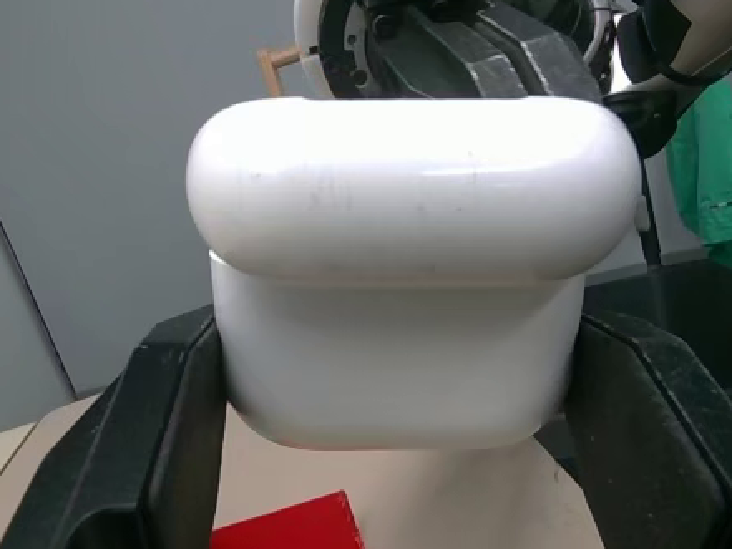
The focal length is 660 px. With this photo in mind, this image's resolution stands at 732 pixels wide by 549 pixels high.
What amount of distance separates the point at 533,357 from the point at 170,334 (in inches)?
1.89

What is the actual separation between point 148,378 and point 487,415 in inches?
1.75

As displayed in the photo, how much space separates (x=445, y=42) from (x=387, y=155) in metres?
0.07

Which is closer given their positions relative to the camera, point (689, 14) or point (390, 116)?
point (390, 116)

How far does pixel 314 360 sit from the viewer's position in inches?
3.35

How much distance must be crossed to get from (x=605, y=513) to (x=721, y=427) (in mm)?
22

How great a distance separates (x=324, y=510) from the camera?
0.30 meters

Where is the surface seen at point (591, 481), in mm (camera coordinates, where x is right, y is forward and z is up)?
(29, 86, -27)

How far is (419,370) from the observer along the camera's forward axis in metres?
0.09

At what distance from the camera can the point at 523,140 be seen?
67 millimetres

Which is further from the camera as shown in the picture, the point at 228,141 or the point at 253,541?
the point at 253,541

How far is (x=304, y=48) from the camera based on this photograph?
0.17 metres

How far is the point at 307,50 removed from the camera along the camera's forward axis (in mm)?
172

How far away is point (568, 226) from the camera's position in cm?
7.0

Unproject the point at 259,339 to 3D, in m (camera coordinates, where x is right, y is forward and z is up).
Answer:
(-0.014, 0.083, -0.008)

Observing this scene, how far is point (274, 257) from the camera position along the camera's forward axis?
7.2 centimetres

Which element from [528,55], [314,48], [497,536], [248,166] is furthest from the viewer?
[497,536]

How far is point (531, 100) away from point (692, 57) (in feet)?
0.91

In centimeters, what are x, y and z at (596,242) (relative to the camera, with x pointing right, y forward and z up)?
(2.5, 7.2, 0.3)

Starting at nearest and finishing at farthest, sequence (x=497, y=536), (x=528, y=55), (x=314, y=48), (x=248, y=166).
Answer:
(x=248, y=166)
(x=528, y=55)
(x=314, y=48)
(x=497, y=536)

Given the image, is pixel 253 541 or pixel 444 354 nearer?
pixel 444 354

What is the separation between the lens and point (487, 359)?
0.09 metres

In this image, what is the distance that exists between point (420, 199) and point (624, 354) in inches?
1.29
